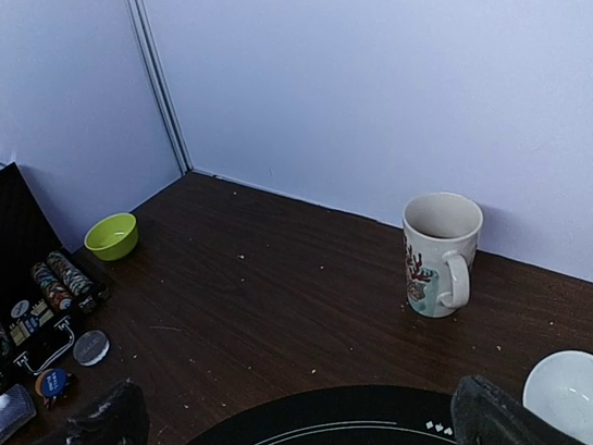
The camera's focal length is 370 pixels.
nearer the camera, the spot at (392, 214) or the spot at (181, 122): The spot at (392, 214).
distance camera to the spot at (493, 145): 16.9in.
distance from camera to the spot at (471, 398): 3.3in.
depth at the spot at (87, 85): 27.0in.
